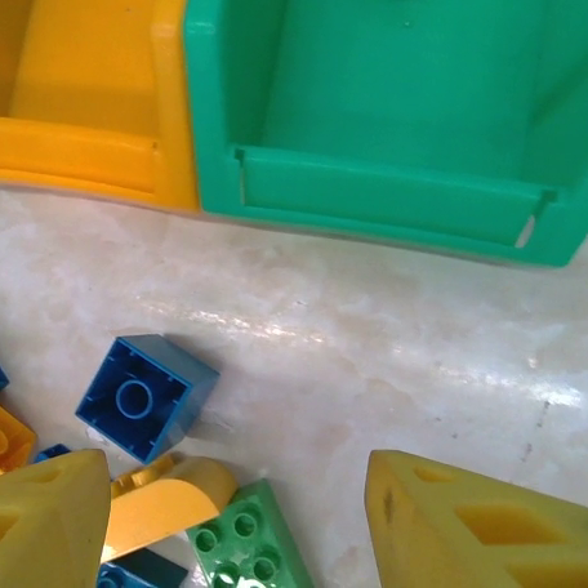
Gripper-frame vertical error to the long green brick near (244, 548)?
9.2 cm down
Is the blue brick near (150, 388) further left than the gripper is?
yes
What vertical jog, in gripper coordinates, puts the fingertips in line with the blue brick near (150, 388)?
3.4 cm down
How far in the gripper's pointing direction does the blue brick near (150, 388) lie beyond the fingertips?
7.1 cm
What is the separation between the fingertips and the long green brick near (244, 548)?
10.6 cm
